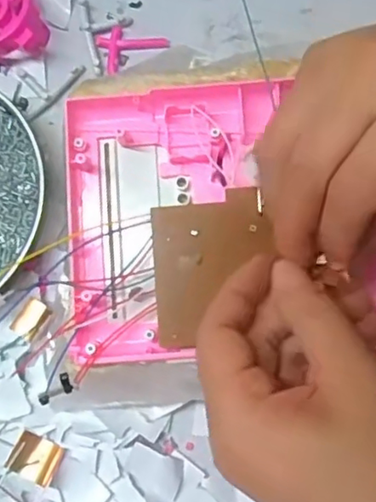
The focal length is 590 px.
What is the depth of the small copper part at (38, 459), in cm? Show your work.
Opposite edges: (13, 447), (57, 469)
True size ~ 2.5 cm
Size in pixels = sqrt((57 - 13)**2 + (469 - 447)**2) = 49 px
Depth = focal length * true size / size in pixels = 590 * 2.5 / 49 = 30.1 cm
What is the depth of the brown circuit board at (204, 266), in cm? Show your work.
Opposite edges: (191, 204), (191, 348)
True size ~ 7.0 cm
Size in pixels = 348 - 204 = 144 px
Depth = focal length * true size / size in pixels = 590 * 7.0 / 144 = 28.7 cm
